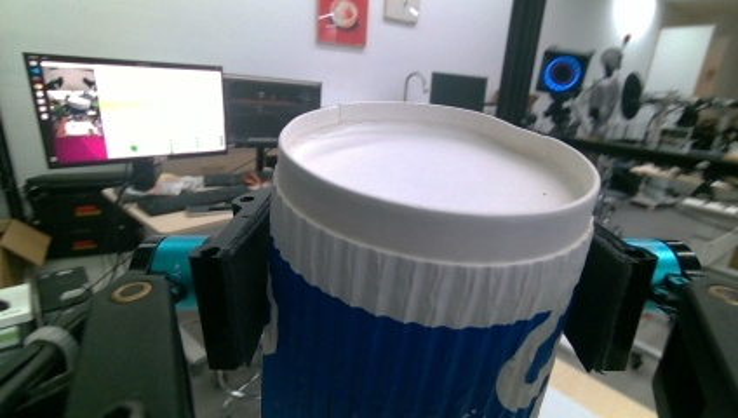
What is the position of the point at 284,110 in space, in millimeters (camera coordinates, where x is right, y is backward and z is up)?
(-407, -1812, 470)

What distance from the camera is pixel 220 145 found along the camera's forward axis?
1613 millimetres

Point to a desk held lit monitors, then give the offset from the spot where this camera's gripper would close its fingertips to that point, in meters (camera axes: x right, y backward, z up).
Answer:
[129,108], offset (-0.873, -1.238, 0.367)

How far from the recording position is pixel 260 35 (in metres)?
2.741

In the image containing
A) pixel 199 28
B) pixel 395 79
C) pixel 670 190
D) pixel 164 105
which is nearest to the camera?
pixel 164 105

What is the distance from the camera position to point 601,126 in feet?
12.931

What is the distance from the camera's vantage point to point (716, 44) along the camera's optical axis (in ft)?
17.925

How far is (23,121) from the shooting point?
2148mm

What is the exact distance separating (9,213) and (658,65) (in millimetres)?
7940

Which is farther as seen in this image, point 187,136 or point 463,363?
point 187,136

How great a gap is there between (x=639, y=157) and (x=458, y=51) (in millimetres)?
3169

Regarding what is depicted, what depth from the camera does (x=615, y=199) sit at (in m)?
2.978

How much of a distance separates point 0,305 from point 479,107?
3.087m

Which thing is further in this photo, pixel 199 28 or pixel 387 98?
pixel 387 98

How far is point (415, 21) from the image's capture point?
346.3 centimetres

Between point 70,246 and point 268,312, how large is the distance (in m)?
2.796

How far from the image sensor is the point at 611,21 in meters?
5.061

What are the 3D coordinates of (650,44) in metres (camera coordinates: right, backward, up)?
(4.328, -5.776, 2.531)
